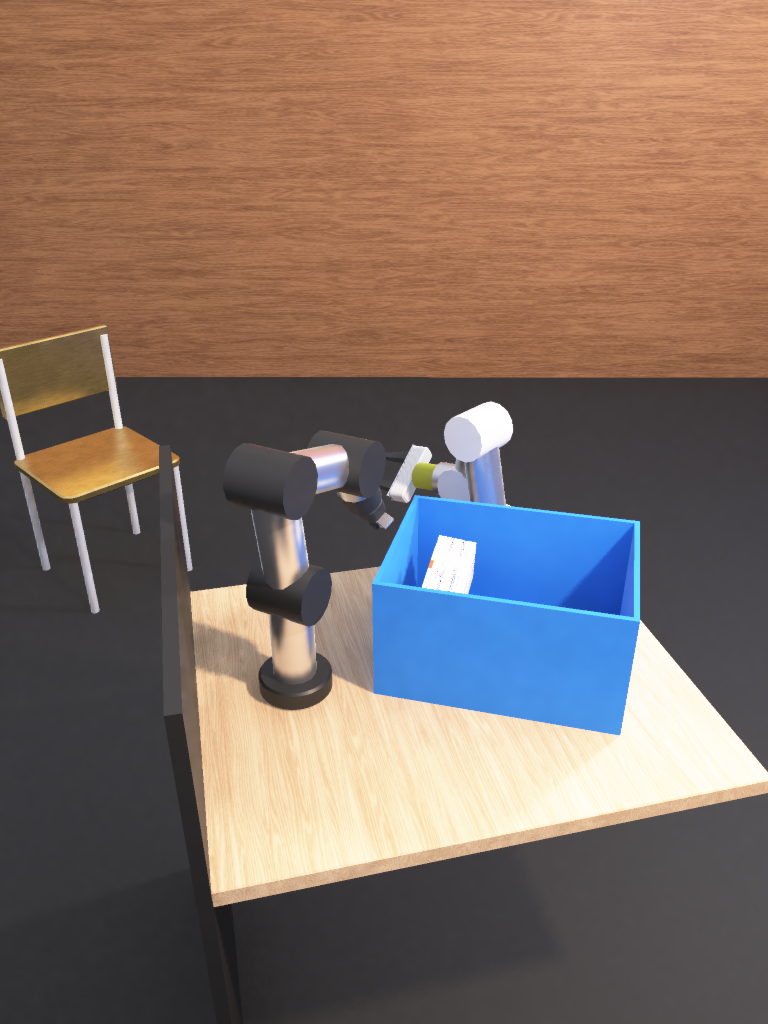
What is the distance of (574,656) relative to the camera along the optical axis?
50.83 inches

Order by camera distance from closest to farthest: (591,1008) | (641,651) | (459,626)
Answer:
(459,626) → (641,651) → (591,1008)

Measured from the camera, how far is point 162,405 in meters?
4.64

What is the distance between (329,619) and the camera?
5.285 ft

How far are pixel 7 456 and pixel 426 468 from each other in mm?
2992

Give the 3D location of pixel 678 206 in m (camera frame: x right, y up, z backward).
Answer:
(1.552, 1.610, -4.514)

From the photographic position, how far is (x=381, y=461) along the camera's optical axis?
4.576ft

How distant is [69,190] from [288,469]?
13.233 ft

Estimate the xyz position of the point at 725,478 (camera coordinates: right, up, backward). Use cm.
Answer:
(153.4, 15.0, -384.7)

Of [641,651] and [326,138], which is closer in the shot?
[641,651]

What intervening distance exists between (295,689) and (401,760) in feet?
0.69

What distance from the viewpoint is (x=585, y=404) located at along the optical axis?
181.90 inches

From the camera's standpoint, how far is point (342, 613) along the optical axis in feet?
5.34

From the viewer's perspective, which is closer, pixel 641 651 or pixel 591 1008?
pixel 641 651

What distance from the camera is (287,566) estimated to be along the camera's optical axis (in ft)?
4.19

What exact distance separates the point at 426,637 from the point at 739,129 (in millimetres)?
4054

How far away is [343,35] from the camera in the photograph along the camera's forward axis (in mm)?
4155

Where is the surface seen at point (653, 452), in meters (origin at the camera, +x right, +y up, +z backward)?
(1.286, 0.284, -4.089)

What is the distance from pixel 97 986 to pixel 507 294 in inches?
153.67

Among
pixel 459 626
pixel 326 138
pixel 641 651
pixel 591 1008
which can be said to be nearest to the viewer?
pixel 459 626

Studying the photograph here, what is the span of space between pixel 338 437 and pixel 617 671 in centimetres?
56.1

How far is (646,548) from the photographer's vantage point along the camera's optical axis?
3.33 metres
